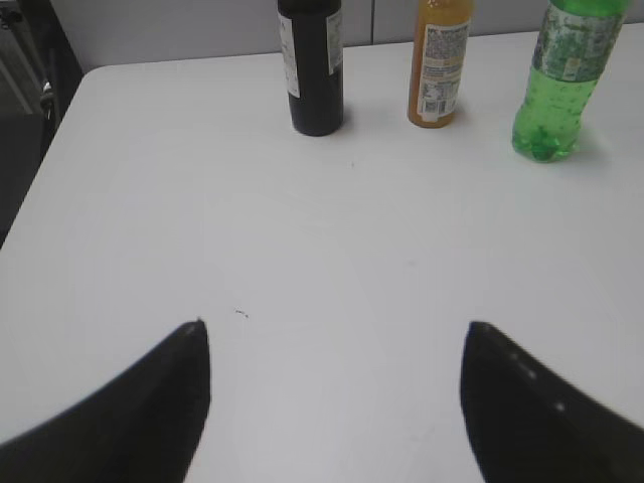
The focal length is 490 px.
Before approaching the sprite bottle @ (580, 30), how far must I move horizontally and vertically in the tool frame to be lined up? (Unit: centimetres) 19.1 centimetres to the right and 8.0 centimetres up.
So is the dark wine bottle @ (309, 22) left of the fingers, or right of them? Left.
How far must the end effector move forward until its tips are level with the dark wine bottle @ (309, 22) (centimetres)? 38.3 centimetres.
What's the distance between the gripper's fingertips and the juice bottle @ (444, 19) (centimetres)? 40.7 centimetres.
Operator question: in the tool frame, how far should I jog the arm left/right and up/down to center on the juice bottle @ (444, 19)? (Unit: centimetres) 10.2 centimetres to the right and 9.1 centimetres up.
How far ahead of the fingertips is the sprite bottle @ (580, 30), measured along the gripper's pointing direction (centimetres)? 31.0 centimetres.
